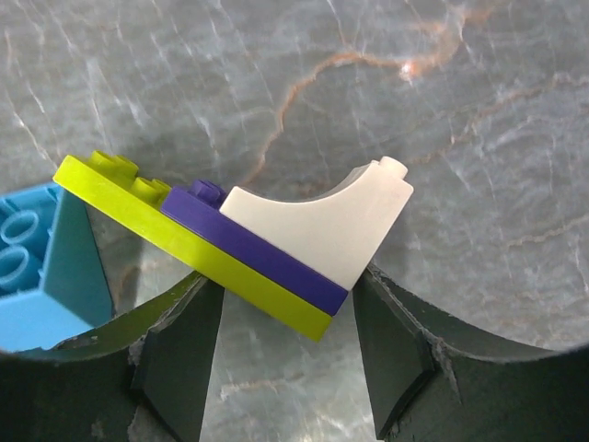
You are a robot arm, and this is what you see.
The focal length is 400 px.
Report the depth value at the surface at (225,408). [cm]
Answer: Close to 15.9cm.
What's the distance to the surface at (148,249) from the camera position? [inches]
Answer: About 6.0in.
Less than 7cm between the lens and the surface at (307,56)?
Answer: Nope
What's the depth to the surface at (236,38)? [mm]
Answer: Estimated at 148mm.
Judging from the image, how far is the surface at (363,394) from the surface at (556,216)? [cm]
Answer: Roughly 10.4cm in a straight line.
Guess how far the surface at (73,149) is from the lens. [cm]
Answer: The camera is 14.9cm from the surface at (73,149).
